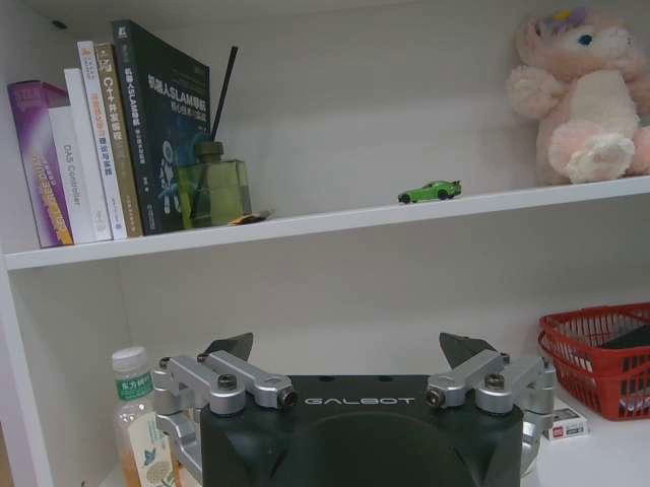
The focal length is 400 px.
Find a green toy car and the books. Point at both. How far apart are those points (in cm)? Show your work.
Green toy car: at (431, 190), depth ≈ 51.0 cm
Books: at (103, 141), depth ≈ 48.4 cm
Difference in the image plane ≈ 41.0 cm
Depth difference = 51.0 - 48.4 = 2.6 cm
Total distance = √(difference in the image plane² + depth difference²) = √(41.0² + 2.6²) = 41.1 cm
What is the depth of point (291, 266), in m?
0.695
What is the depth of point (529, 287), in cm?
70.9
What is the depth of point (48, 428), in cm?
48.0
